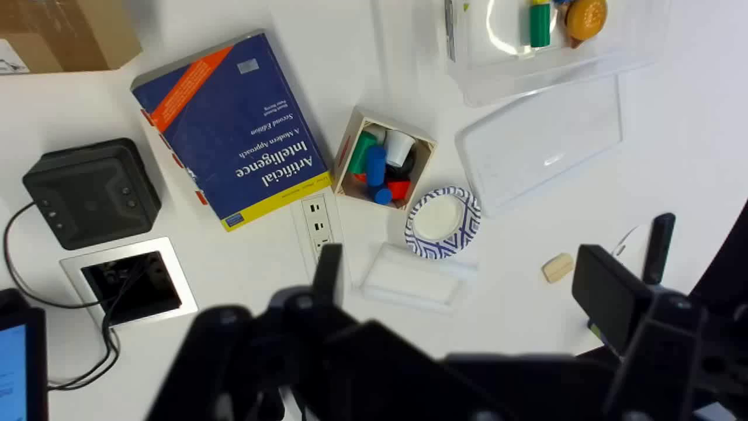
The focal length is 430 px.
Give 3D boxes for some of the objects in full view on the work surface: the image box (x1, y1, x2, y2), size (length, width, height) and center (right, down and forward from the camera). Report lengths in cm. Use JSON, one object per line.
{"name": "black square device", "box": [23, 139, 161, 250], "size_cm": [13.2, 12.4, 6.7], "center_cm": [-38.0, -3.0, 60.3]}
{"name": "cardboard box", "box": [334, 107, 436, 210], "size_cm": [14.6, 14.0, 6.5], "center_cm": [0.7, -8.3, 69.6]}

